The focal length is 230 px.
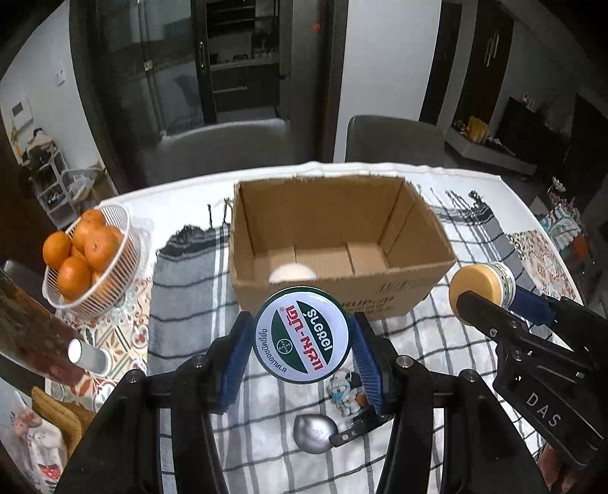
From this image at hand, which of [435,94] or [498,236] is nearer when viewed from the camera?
[498,236]

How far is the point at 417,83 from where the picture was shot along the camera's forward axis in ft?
3.34

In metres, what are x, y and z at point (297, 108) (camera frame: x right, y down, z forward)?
(-0.027, -1.000, 1.333)

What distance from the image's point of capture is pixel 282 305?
0.10m

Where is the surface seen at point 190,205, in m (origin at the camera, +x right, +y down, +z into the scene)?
(-0.248, -0.118, 0.470)

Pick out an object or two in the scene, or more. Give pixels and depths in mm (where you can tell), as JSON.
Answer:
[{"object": "small white cylinder", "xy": [87, 355]}, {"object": "small figurine keychain", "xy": [343, 391], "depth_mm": 244}, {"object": "woven mat", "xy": [64, 414]}, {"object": "open cardboard box", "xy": [418, 277], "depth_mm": 216}, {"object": "round green-rimmed tin", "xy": [301, 334], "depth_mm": 101}]

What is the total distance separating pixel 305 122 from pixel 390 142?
3.455ft

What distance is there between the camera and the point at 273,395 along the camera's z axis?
26.0 centimetres

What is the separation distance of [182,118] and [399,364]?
61.87 inches

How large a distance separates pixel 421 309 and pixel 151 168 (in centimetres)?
174.7

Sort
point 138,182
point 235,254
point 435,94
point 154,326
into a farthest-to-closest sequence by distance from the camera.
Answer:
point 435,94, point 138,182, point 154,326, point 235,254

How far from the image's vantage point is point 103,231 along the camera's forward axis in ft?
0.91

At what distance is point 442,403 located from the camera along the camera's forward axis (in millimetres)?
60

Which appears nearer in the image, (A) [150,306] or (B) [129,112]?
(A) [150,306]

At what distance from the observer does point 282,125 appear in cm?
51.1

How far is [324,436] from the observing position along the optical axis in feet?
0.69

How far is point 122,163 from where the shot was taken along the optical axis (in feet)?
3.90

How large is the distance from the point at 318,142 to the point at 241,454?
5.468 feet
